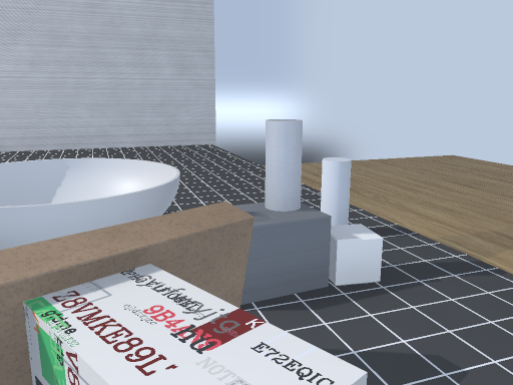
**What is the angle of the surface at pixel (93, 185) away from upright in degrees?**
37

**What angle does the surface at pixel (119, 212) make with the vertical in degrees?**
18

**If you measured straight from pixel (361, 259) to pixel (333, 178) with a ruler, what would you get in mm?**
117

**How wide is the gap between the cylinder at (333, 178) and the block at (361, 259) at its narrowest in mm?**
70

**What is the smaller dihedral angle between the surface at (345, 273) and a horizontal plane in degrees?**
90

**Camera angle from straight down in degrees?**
77

